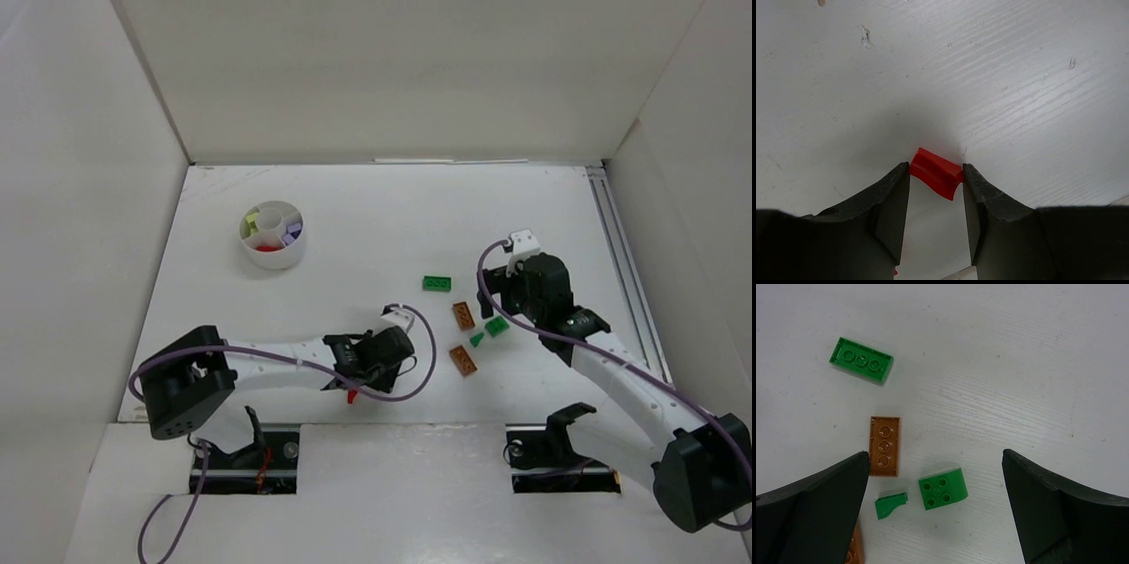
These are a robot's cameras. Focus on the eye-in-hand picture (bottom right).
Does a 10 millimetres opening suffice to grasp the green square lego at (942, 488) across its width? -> no
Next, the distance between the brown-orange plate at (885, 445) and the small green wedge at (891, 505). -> 63 millimetres
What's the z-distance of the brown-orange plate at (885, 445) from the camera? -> 248 millimetres
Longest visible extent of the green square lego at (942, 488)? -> 47 millimetres
